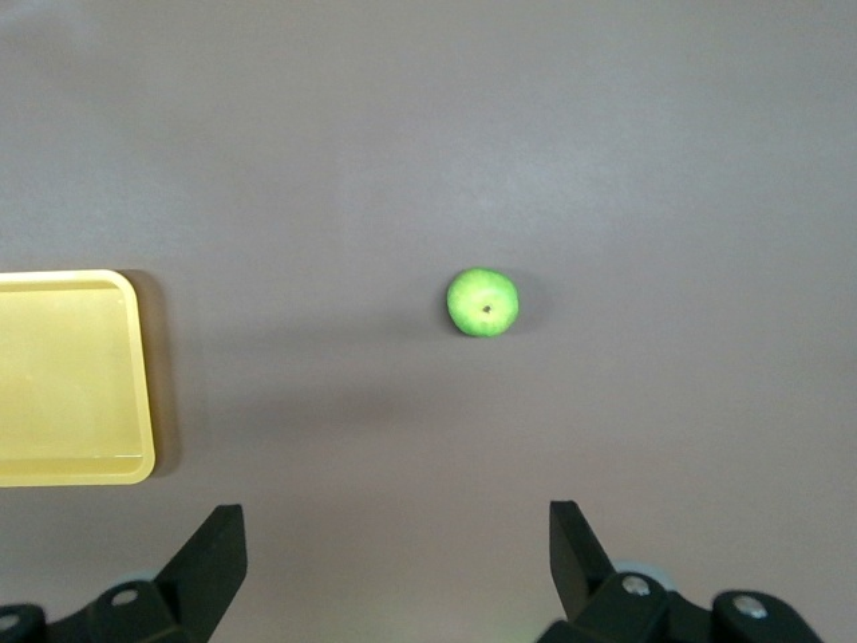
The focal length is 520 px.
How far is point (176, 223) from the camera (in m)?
0.612
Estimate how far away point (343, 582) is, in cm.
67.9
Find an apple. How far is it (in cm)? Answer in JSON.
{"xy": [484, 303], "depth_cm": 54.7}
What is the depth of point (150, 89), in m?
0.589
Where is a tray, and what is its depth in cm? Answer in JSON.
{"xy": [66, 382], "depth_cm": 64.2}
